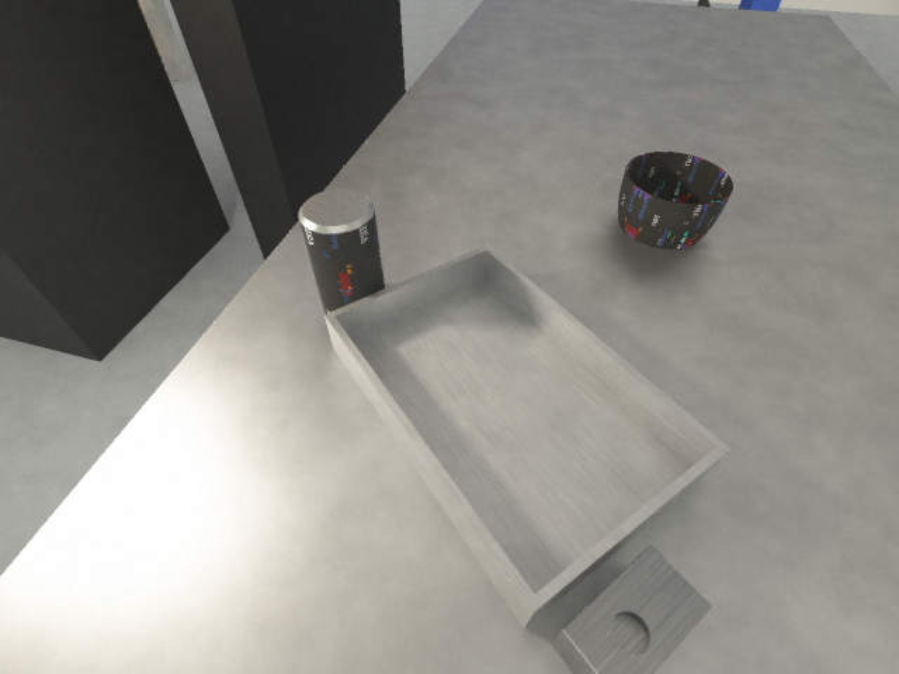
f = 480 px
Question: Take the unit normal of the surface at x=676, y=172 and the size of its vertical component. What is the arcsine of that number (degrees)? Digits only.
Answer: 3

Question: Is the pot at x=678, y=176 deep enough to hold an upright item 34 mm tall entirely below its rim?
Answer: yes

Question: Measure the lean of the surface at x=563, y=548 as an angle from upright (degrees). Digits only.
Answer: 90

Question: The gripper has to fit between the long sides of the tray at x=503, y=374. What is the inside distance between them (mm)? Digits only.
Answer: 174

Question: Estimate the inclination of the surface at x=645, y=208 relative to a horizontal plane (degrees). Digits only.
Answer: 88

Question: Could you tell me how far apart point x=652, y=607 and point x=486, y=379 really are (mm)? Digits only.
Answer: 214

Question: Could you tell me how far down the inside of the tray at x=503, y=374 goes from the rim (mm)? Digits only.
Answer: 38

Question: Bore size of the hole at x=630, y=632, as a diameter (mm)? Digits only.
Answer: 22

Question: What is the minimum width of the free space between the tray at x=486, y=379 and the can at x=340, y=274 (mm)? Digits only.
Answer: 6

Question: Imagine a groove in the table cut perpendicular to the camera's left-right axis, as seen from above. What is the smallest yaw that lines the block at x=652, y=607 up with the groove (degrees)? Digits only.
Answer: 53

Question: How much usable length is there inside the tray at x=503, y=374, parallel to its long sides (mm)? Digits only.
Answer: 277

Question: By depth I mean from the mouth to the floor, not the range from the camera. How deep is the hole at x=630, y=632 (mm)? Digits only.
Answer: 9

